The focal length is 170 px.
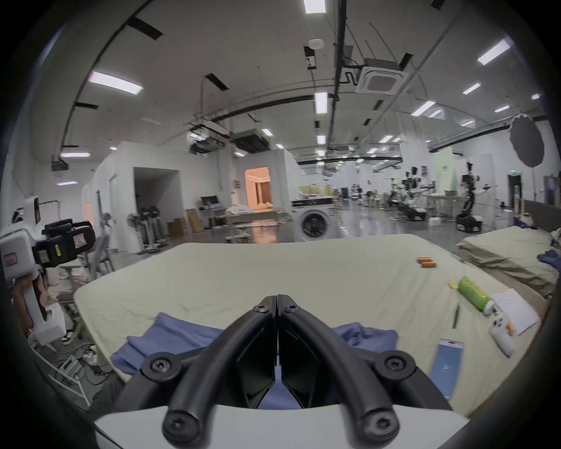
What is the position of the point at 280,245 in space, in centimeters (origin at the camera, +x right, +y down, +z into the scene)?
(-0.3, 14.7, 116.0)

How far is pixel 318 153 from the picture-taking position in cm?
855.6

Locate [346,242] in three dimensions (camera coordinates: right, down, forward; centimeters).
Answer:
(43.1, 11.7, 103.9)

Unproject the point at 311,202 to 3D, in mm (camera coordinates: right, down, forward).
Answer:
(414, -313, 2237)

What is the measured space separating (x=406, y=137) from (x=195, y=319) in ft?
26.88

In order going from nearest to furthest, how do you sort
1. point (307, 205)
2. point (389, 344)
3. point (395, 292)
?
1. point (389, 344)
2. point (395, 292)
3. point (307, 205)

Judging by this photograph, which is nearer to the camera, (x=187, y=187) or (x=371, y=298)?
(x=371, y=298)

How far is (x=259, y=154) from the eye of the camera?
7196mm

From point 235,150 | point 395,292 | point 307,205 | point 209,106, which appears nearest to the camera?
point 395,292

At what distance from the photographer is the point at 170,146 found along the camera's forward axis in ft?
23.71

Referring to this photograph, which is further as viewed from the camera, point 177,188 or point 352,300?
point 177,188

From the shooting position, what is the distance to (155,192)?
5.48m

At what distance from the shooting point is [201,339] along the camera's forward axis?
13.34 inches

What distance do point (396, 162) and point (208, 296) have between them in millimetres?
10009

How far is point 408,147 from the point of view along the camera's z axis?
5.04m

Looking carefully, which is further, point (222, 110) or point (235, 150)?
point (235, 150)

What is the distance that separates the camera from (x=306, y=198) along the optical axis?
2.29 m

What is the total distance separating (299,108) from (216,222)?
6.67 meters

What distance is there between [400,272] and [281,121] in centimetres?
958.2

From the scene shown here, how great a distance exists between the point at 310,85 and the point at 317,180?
4.78 meters

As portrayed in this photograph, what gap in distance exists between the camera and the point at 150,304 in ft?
1.54

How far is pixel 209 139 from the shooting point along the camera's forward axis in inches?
222.77

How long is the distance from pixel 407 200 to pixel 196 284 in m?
5.85
